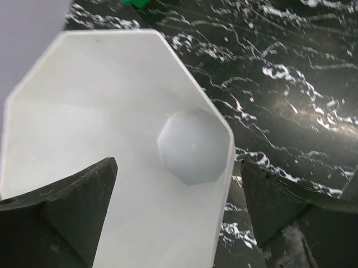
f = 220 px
Operator: Would you say the surface at (226, 65) or the surface at (90, 187) is farther from the camera?
a: the surface at (226, 65)
b: the surface at (90, 187)
Robot: a
Operator: Estimate the camera's range to the surface at (309, 228).
a: 69 centimeters
b: 16 centimeters
c: 33 centimeters
d: 7 centimeters
Robot: d
Operator: Depth check: which is nearer the camera, the surface at (205, 31) or the surface at (101, 179)?
a: the surface at (101, 179)
b: the surface at (205, 31)
Robot: a
Operator: What's the z-distance of the surface at (116, 21) from the camera?
a: 50 centimeters
b: 25 centimeters
Robot: a
Operator: From this vantage point, how far off is the surface at (59, 172)?
a: 26 centimeters
b: 18 centimeters
c: 37 centimeters
Robot: a
